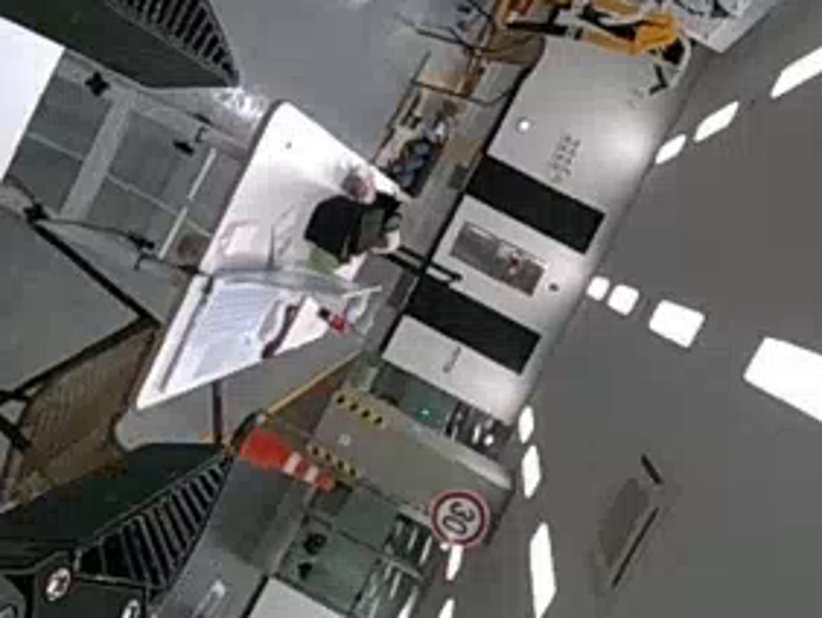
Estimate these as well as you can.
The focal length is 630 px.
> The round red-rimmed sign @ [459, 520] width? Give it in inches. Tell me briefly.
For the round red-rimmed sign @ [459, 520], the width is 18.4in.
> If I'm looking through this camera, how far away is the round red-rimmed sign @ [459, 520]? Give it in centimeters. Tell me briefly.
The round red-rimmed sign @ [459, 520] sits 505.4cm from the camera.
